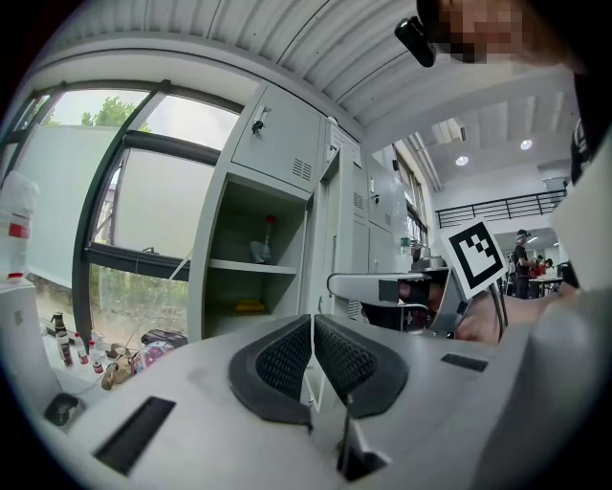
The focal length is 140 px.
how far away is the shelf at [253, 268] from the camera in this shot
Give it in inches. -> about 13.0 inches
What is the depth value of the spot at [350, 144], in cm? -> about 62.1 centimeters
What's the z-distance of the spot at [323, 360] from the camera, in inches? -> about 3.6 inches
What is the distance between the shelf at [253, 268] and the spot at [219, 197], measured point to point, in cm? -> about 18.5 centimeters
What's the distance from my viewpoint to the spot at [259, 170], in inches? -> about 13.8 inches
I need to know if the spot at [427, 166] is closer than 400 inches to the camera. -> yes
